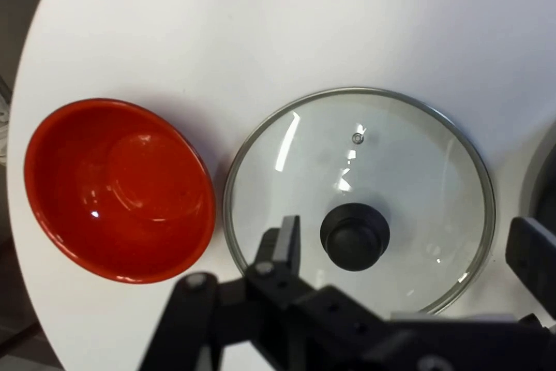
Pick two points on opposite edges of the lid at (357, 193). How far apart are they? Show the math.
Physical size ~ 24.7 cm
Edges: (237, 155), (492, 237)
Size in pixels = sqrt((492 - 237)**2 + (237 - 155)**2) = 268 px
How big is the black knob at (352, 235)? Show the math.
Physical size ~ 5.6 cm
Edges: (330, 258), (378, 211)
Size in pixels = sqrt((378 - 330)**2 + (258 - 211)**2) = 67 px
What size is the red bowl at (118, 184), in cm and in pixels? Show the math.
Physical size ~ 15.9 cm
Edges: (46, 117), (192, 263)
Size in pixels = sqrt((192 - 46)**2 + (263 - 117)**2) = 206 px
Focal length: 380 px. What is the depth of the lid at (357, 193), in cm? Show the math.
Distance = focal length * physical size / size in pixels = 380 * 24.7 / 268 = 35.0 cm
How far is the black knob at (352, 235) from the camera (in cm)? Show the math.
Distance = focal length * physical size / size in pixels = 380 * 5.6 / 67 = 31.8 cm
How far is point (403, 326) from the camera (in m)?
0.093
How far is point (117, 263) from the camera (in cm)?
34.4
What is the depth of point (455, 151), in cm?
33.1
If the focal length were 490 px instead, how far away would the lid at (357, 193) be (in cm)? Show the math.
Distance = focal length * physical size / size in pixels = 490 * 24.7 / 268 = 45.2 cm
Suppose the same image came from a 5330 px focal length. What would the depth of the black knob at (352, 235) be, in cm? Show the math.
Distance = focal length * physical size / size in pixels = 5330 * 5.6 / 67 = 445.5 cm
